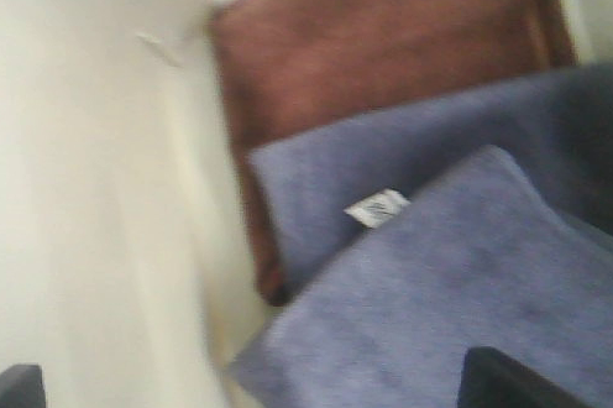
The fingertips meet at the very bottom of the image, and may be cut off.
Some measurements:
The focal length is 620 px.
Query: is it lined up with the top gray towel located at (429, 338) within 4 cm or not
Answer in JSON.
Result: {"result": false}
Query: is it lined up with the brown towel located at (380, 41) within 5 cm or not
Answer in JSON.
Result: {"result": false}
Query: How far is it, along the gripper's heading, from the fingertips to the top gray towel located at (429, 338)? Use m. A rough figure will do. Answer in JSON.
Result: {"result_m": 0.12}
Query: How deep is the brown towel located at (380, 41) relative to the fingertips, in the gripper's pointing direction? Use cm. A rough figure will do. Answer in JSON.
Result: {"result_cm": 21}
